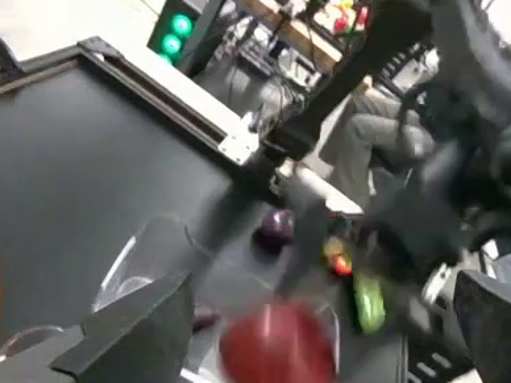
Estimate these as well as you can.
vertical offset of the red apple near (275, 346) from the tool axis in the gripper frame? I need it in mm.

down by 107

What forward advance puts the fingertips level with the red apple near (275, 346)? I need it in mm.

121

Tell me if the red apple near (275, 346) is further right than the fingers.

no

